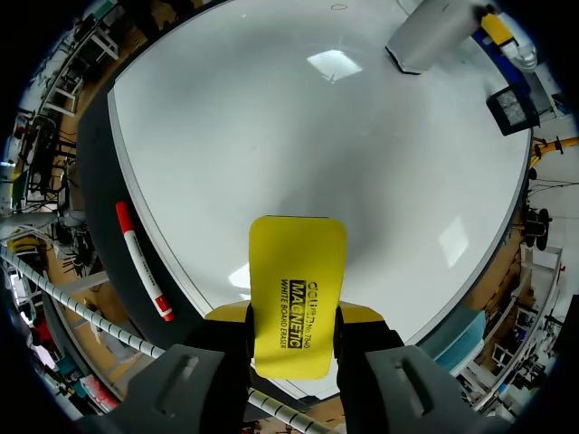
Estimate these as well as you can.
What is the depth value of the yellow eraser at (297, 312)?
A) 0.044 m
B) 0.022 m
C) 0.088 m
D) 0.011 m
C) 0.088 m
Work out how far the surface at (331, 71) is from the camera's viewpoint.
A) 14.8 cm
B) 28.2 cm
A) 14.8 cm
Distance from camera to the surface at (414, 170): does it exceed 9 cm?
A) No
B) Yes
B) Yes
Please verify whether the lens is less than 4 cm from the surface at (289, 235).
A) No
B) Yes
A) No
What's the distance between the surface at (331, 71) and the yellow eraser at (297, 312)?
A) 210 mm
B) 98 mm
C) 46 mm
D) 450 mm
A) 210 mm
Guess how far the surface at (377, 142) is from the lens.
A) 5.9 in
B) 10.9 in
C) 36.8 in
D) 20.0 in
A) 5.9 in
